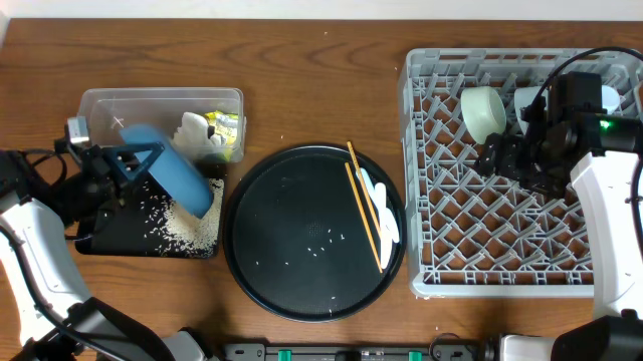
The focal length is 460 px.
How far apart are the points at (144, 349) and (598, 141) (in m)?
0.51
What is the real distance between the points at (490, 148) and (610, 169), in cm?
23.0
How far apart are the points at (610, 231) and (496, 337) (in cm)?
31.7
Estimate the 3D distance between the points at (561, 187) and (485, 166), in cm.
11.1
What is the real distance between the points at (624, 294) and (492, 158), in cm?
31.4
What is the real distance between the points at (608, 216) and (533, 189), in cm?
22.9
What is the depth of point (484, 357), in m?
0.70
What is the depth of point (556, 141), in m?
0.53
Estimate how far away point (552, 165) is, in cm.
59.6
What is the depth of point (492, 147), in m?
0.70
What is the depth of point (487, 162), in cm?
69.9
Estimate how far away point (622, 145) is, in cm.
48.9
